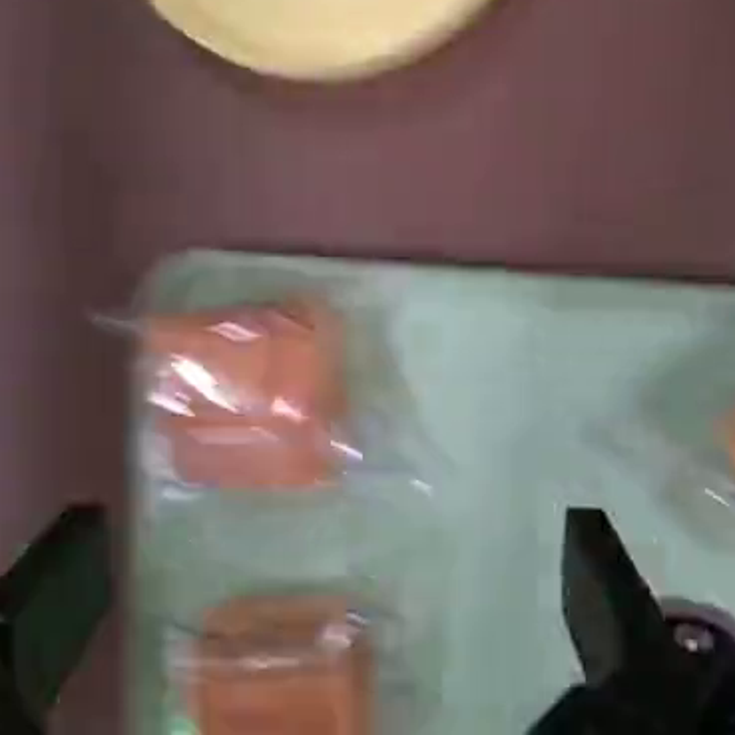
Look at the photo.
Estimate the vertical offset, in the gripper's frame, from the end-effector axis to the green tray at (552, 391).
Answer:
down by 30 mm
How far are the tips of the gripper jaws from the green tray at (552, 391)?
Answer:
~212 mm
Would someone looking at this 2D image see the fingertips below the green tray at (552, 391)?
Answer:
yes
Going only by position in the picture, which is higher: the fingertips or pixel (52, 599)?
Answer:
the fingertips
